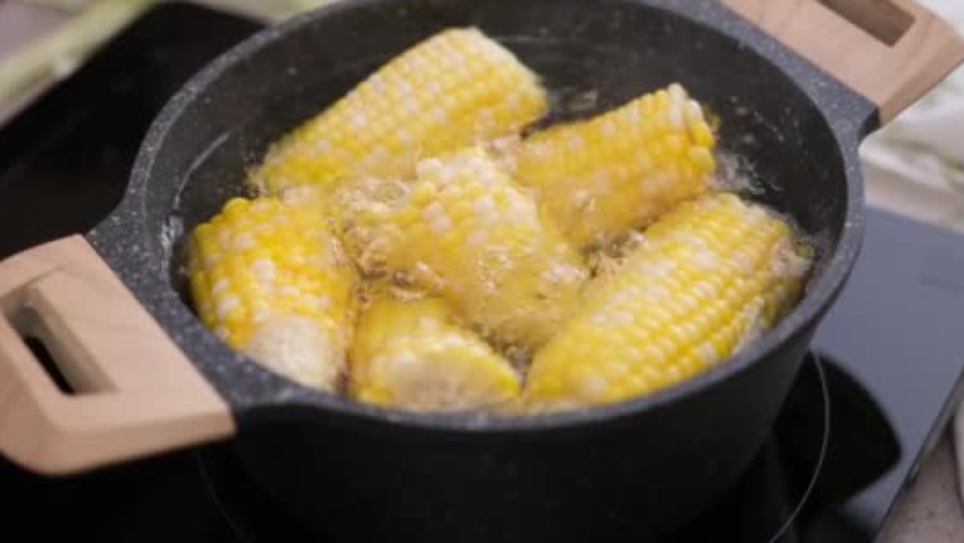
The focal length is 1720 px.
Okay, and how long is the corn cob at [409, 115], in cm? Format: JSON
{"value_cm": 9.9}
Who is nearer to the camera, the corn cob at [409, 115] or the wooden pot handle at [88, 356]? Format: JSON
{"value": "wooden pot handle"}
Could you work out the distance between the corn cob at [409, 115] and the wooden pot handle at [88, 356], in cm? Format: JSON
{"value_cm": 16.5}
